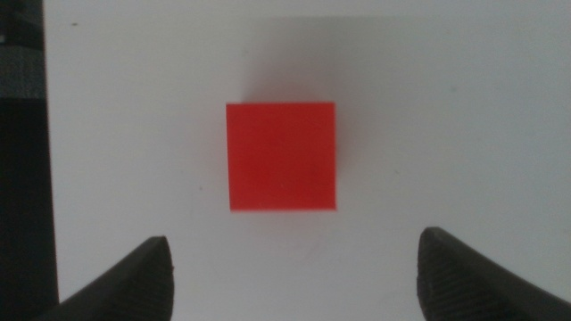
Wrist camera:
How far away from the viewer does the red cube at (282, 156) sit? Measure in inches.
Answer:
7.0 inches.
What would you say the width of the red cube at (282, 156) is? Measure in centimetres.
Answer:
4.8 centimetres.
